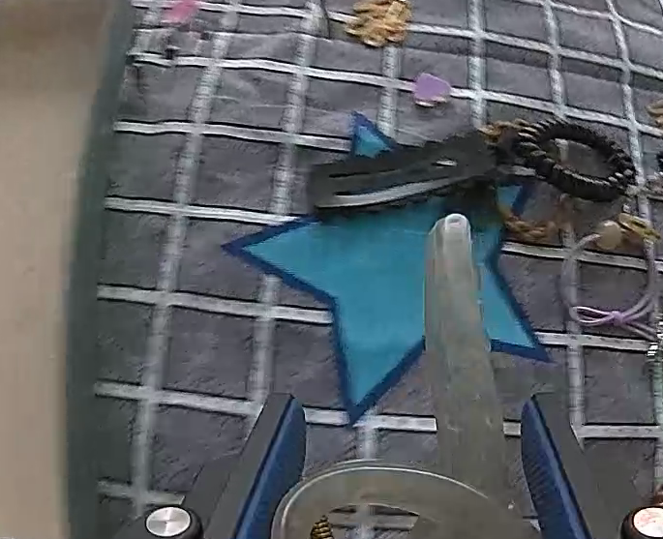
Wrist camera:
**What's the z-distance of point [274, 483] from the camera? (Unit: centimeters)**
9.7 cm

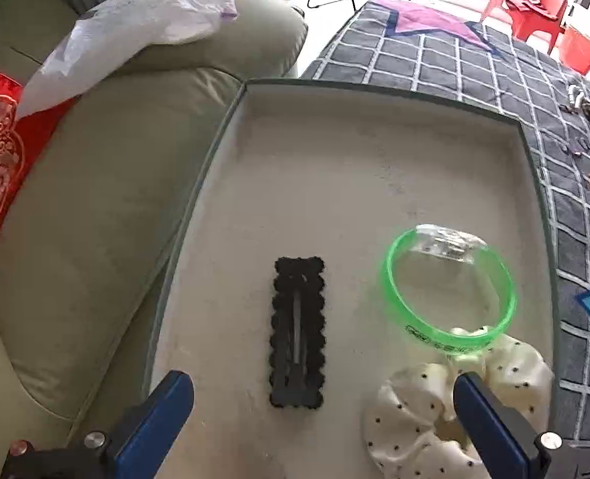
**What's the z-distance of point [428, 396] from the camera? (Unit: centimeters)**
11.9 cm

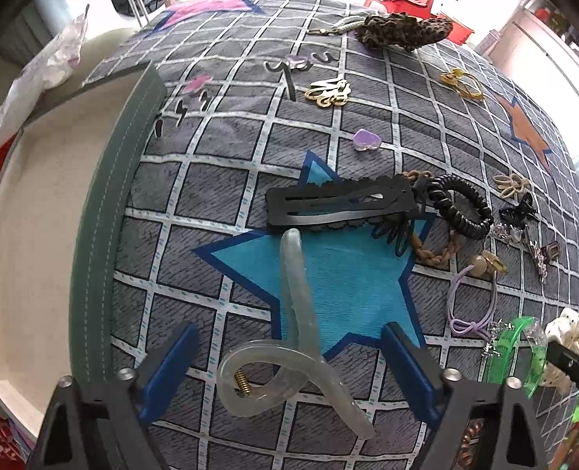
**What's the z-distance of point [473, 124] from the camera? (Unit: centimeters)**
16.3 cm

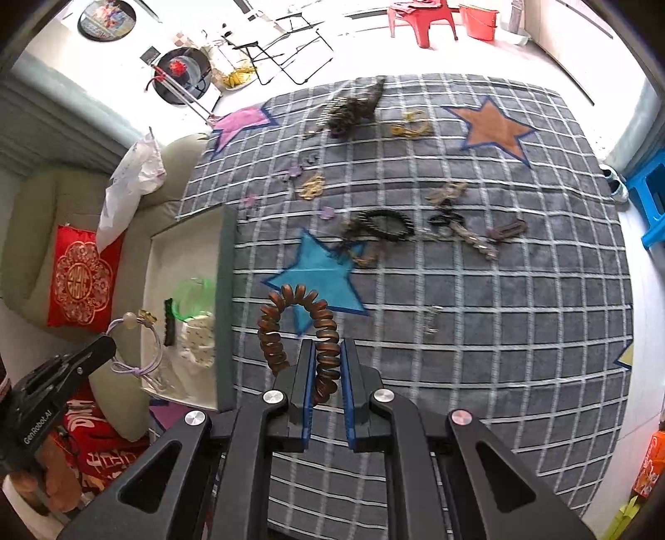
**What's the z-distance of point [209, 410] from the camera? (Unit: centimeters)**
27.8 cm

